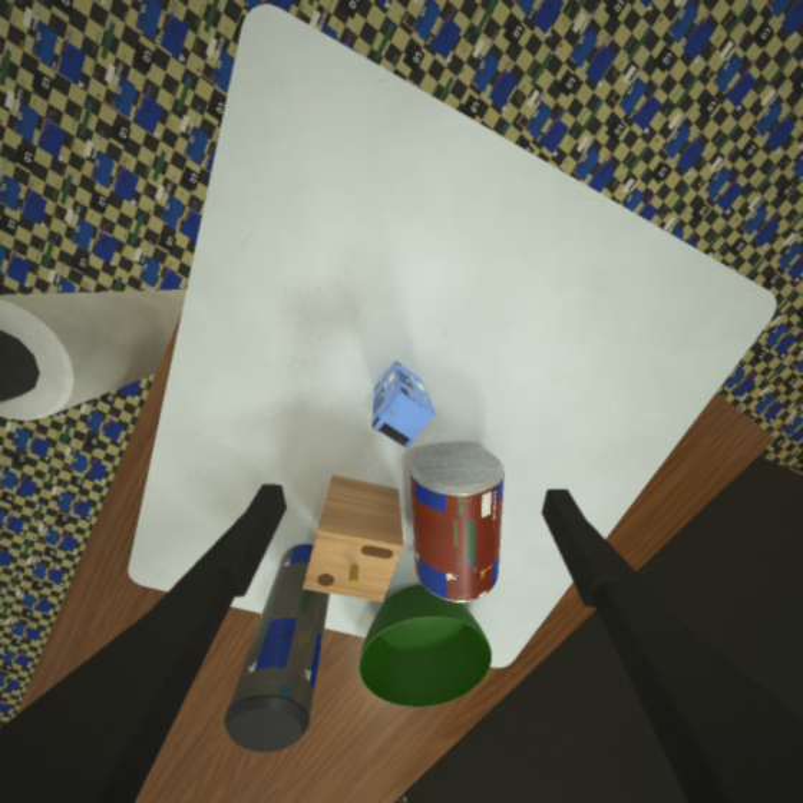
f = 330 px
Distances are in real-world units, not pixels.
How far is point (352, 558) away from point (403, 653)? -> Approximately 219 mm
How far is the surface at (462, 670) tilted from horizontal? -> Approximately 72°
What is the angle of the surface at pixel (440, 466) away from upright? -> Approximately 0°
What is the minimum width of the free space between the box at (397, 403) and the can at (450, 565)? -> Approximately 37 mm
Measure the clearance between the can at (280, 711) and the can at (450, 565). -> Approximately 81 mm
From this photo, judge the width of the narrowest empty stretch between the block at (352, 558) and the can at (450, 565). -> Approximately 9 mm
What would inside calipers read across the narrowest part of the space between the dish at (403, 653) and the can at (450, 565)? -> Approximately 41 mm
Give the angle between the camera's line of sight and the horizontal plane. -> Approximately 70°
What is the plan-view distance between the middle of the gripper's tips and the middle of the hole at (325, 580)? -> Approximately 159 mm
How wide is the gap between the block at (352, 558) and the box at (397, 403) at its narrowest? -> Approximately 80 mm
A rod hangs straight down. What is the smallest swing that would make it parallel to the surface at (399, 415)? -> Approximately 90°
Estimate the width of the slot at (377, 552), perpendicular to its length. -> Approximately 9 mm
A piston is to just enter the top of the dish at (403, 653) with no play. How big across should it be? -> Approximately 129 mm
